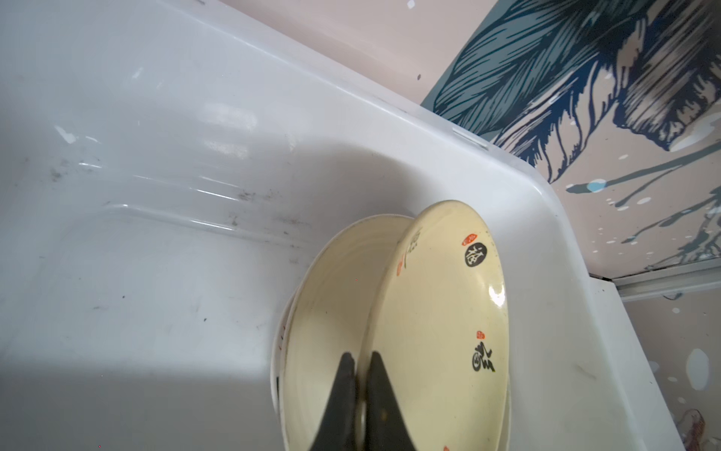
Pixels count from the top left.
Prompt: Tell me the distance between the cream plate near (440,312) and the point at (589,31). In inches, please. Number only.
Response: 7.5

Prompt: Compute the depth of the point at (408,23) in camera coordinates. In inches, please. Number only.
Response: 6.1

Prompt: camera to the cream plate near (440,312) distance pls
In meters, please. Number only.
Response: 0.150

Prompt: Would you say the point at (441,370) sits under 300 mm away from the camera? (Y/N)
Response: Y

